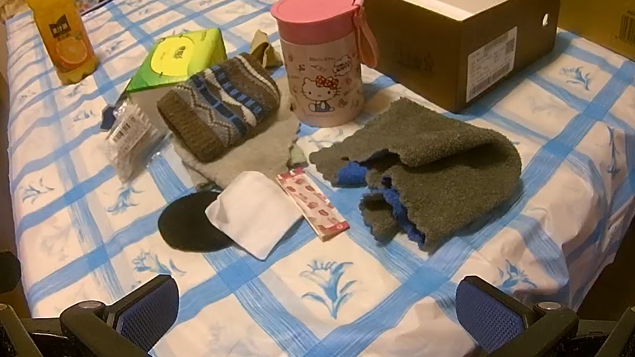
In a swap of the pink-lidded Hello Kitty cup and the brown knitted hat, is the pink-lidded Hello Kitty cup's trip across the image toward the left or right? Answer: left
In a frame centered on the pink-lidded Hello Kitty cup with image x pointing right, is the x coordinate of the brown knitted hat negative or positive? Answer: negative
